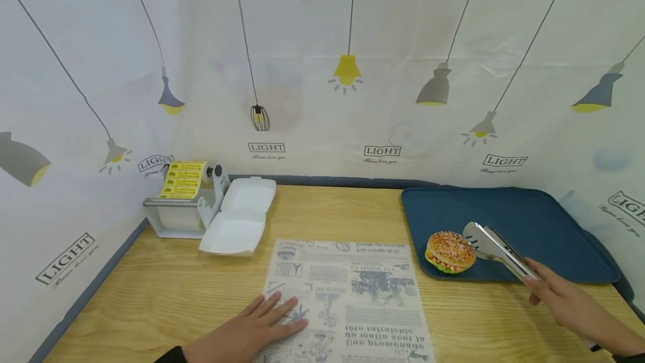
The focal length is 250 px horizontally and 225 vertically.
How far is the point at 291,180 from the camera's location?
2.355 ft

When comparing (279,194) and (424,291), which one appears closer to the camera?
(424,291)

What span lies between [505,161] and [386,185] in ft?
0.940

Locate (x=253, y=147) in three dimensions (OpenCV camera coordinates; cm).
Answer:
(-17.5, -9.8, 64.2)

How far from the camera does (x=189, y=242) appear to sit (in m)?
0.581

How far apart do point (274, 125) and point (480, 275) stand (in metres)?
0.560

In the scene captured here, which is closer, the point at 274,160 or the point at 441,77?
the point at 441,77

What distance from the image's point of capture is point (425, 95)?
53.0cm

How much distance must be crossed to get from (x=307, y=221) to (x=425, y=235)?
10.71 inches

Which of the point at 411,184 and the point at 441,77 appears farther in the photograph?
the point at 411,184

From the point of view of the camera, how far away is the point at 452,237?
1.642ft

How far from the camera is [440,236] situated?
50.5cm

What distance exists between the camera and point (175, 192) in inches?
22.29

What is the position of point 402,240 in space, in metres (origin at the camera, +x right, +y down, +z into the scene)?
(0.180, 0.147, 0.565)

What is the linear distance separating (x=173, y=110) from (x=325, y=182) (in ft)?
1.342

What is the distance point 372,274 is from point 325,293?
103 mm

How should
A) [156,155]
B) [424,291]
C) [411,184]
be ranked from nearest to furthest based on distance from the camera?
[424,291], [156,155], [411,184]

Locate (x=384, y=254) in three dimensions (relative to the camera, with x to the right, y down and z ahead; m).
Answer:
(0.134, 0.173, 0.542)

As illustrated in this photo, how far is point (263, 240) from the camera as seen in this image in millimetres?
571

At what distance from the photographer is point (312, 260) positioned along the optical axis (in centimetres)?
53.5

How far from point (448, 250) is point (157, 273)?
1.920 ft

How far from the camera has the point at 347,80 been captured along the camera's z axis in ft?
1.663

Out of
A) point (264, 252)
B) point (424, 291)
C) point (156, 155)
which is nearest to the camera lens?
point (424, 291)
